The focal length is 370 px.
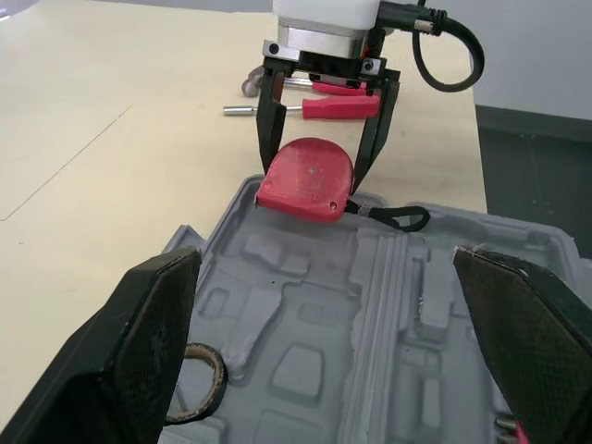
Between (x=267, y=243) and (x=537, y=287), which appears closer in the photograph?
(x=537, y=287)

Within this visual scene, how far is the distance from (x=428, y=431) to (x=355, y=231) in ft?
0.444

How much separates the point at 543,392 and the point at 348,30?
0.542 feet

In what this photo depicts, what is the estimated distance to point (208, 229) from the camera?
0.289 metres

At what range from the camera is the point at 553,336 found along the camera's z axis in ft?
0.209

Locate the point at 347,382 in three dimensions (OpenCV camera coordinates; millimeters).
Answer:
(26, 87, 198)

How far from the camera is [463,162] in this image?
0.336m

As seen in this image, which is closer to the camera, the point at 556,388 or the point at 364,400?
the point at 556,388

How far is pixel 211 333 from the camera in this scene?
0.217 m

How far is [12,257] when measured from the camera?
281mm

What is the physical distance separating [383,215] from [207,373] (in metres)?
0.153

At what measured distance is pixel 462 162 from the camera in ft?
1.104

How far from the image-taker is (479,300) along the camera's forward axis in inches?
3.48

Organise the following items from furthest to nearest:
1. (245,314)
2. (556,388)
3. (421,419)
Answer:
1. (245,314)
2. (421,419)
3. (556,388)

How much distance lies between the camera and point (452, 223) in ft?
0.882

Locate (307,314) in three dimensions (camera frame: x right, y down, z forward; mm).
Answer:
(5, 58, 227)

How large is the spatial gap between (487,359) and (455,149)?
11.93 inches
